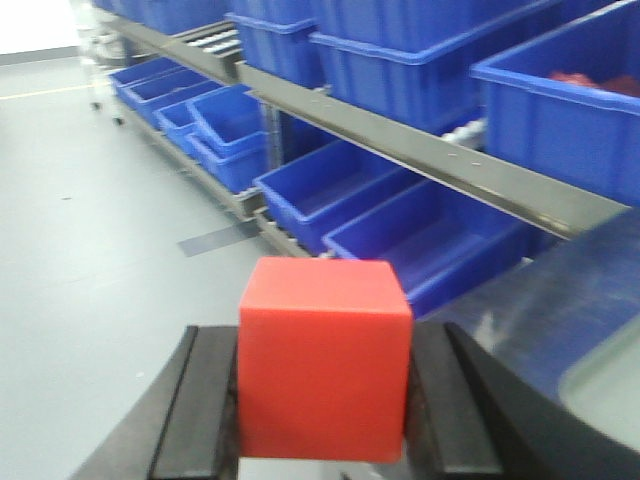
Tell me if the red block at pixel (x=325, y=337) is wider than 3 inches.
No.
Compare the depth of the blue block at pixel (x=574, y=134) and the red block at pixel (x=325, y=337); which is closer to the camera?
The red block.
